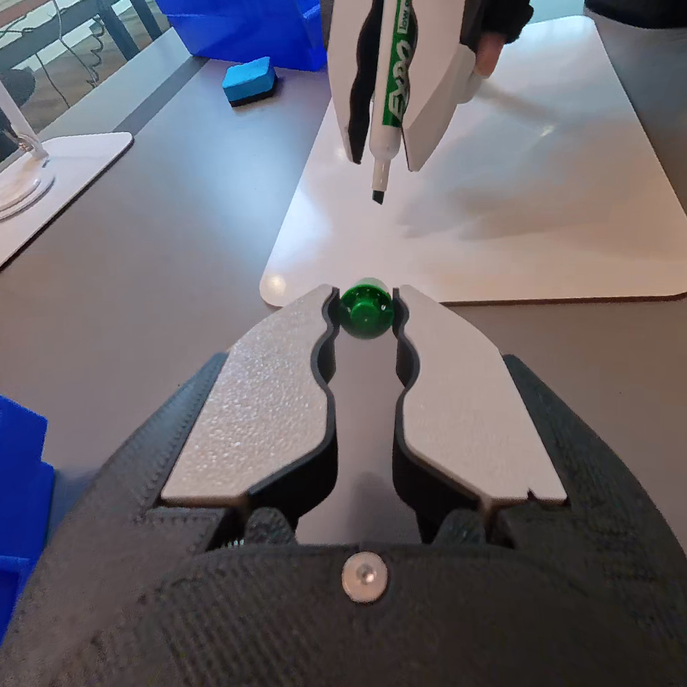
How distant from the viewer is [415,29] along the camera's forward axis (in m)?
0.169

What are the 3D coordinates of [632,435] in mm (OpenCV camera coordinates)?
(109, 34, 140)

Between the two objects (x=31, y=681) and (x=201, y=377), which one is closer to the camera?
(x=31, y=681)

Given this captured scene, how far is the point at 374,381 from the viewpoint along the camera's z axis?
0.183 m

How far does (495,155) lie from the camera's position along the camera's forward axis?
9.59 inches

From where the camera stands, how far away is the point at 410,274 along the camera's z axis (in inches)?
8.25

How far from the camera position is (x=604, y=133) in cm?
22.6

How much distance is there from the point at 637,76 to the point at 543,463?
1.074 ft

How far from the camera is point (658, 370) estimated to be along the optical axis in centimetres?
14.8

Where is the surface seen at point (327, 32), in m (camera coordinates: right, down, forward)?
(-0.008, -0.164, 0.190)

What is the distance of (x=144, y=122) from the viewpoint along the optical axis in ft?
1.443

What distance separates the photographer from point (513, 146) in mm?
243

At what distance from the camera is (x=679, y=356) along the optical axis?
0.149 metres

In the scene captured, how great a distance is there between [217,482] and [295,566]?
0.022 metres

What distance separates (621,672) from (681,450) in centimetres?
12.8

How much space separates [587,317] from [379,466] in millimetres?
116

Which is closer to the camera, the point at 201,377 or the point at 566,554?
the point at 566,554

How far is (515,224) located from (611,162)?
74 mm

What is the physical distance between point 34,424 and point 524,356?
0.223m

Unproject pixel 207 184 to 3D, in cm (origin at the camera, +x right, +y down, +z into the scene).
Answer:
(-11.5, -13.6, 32.4)
